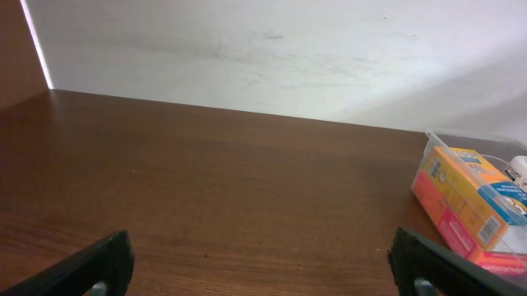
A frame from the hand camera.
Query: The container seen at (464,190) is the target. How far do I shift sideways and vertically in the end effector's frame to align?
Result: right 23.4 cm, down 10.8 cm
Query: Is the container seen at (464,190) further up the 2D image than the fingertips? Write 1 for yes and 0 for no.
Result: 1
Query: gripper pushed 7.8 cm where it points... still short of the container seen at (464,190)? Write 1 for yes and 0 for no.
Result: 1
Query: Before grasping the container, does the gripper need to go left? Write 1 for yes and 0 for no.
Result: 0
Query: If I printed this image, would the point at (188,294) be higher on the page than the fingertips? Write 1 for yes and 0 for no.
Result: 0
